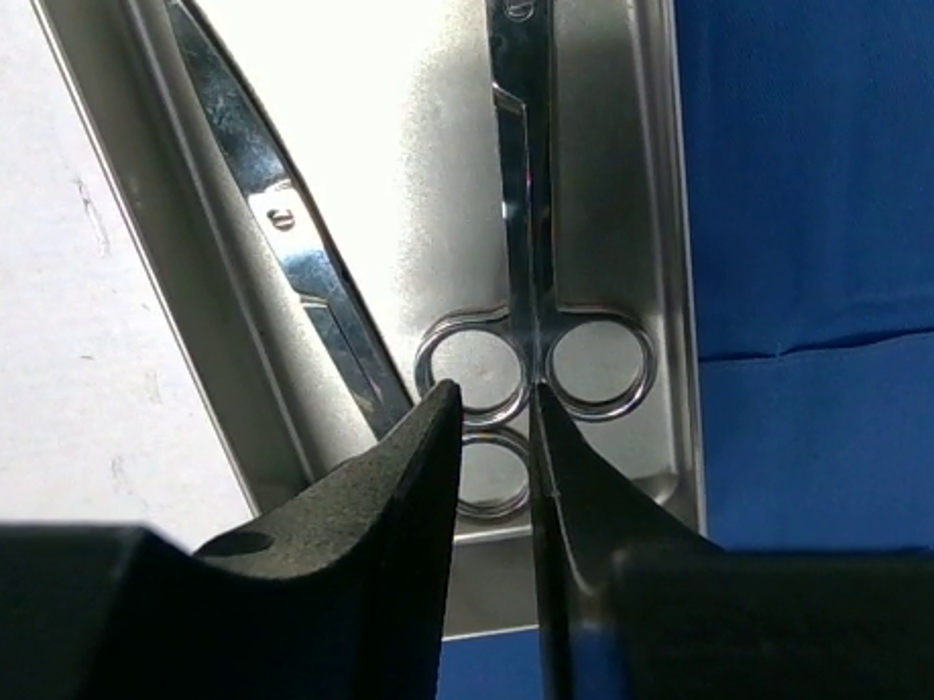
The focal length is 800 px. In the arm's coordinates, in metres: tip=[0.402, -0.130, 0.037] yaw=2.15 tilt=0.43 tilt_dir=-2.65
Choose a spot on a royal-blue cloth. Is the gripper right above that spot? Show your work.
Royal-blue cloth: at (894, 117)
Spot straight below the gripper: (493, 338)
Error right in the image ≈ 0.076 m
Error up in the image ≈ 0.048 m
Image right, in the arm's axes = (cos(yaw), sin(yaw)) = (cos(2.15), sin(2.15)) = (-0.547, 0.837)
Image up, in the arm's axes = (-sin(yaw), cos(yaw)) = (-0.837, -0.547)
Move = error right × image right + error up × image up = 0.076 × (-0.547, 0.837) + 0.048 × (-0.837, -0.547) = (-0.082, 0.037) m
Target = tip + move = (0.402, -0.130) + (-0.082, 0.037) = (0.320, -0.093) m
Distance to move = √((-0.082)² + 0.037²) = 0.090 m
Lined up (within 0.02 m)? 0.090 ≥ 0.02, so no
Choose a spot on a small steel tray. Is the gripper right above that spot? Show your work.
Small steel tray: at (385, 35)
Spot straight below the gripper: (493, 338)
Error right in the image ≈ -0.018 m
Error up in the image ≈ 0.062 m
Image right, in the arm's axes = (cos(yaw), sin(yaw)) = (cos(2.15), sin(2.15)) = (-0.547, 0.837)
Image up, in the arm's axes = (-sin(yaw), cos(yaw)) = (-0.837, -0.547)
Move = error right × image right + error up × image up = -0.018 × (-0.547, 0.837) + 0.062 × (-0.837, -0.547) = (-0.042, -0.049) m
Target = tip + move = (0.402, -0.130) + (-0.042, -0.049) = (0.360, -0.179) m
Distance to move = √((-0.042)² + (-0.049)²) = 0.065 m
Lined up (within 0.02 m)? 0.065 ≥ 0.02, so no
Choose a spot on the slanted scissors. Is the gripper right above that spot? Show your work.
Slanted scissors: at (273, 208)
Spot straight below the gripper: (493, 338)
Error right in the image ≈ -0.042 m
Error up in the image ≈ 0.030 m
Image right, in the arm's axes = (cos(yaw), sin(yaw)) = (cos(2.15), sin(2.15)) = (-0.547, 0.837)
Image up, in the arm's axes = (-sin(yaw), cos(yaw)) = (-0.837, -0.547)
Move = error right × image right + error up × image up = -0.042 × (-0.547, 0.837) + 0.030 × (-0.837, -0.547) = (-0.002, -0.052) m
Target = tip + move = (0.402, -0.130) + (-0.002, -0.052) = (0.400, -0.182) m
Distance to move = √((-0.002)² + (-0.052)²) = 0.052 m
Lined up (within 0.02 m)? 0.052 ≥ 0.02, so no
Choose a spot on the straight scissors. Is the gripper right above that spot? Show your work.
Straight scissors: at (521, 117)
Spot straight below the gripper: (493, 338)
Error right in the image ≈ 0.006 m
Error up in the image ≈ 0.047 m
Image right, in the arm's axes = (cos(yaw), sin(yaw)) = (cos(2.15), sin(2.15)) = (-0.547, 0.837)
Image up, in the arm's axes = (-sin(yaw), cos(yaw)) = (-0.837, -0.547)
Move = error right × image right + error up × image up = 0.006 × (-0.547, 0.837) + 0.047 × (-0.837, -0.547) = (-0.043, -0.021) m
Target = tip + move = (0.402, -0.130) + (-0.043, -0.021) = (0.359, -0.151) m
Distance to move = √((-0.043)² + (-0.021)²) = 0.048 m
Lined up (within 0.02 m)? 0.048 ≥ 0.02, so no
